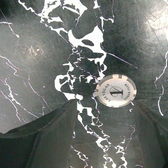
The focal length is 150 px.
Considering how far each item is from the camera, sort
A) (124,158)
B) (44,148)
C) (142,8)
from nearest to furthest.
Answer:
(44,148) → (142,8) → (124,158)

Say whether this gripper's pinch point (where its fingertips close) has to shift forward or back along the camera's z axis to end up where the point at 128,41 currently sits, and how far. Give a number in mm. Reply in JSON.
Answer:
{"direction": "back", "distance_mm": 30}

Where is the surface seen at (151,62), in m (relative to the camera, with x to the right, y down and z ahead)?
(0.059, -0.019, 0.125)

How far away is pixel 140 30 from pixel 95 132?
0.133 m

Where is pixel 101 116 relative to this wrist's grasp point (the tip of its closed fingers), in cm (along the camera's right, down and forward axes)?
(0.0, 1.8, 2.4)

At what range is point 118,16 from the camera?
10.8 centimetres

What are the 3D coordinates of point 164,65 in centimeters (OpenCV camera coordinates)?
(7.1, -1.7, 12.5)

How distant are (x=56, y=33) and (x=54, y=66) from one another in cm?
3.0

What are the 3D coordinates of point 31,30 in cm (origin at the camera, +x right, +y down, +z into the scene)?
(-4.0, -4.2, 12.5)

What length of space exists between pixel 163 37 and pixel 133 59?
1.15 inches

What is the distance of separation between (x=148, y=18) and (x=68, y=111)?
9.4 centimetres

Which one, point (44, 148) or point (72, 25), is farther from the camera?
point (72, 25)

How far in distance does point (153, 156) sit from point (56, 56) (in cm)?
10.6

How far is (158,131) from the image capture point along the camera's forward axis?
0.073m

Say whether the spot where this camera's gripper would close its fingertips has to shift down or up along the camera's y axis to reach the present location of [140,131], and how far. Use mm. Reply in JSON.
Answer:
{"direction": "down", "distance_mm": 19}

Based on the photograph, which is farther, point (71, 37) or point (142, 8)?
point (71, 37)

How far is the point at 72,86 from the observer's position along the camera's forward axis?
15.2 centimetres

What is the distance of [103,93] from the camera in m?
0.152

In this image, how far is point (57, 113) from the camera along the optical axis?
10.8 centimetres

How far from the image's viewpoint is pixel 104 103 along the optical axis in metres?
0.160

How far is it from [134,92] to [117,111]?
0.033m

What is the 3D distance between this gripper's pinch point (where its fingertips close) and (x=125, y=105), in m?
0.026

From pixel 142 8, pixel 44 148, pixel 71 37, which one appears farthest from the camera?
pixel 71 37

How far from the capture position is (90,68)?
0.451 ft

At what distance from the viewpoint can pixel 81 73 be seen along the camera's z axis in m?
0.142

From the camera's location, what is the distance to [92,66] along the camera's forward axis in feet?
0.446

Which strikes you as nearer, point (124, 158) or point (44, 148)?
point (44, 148)
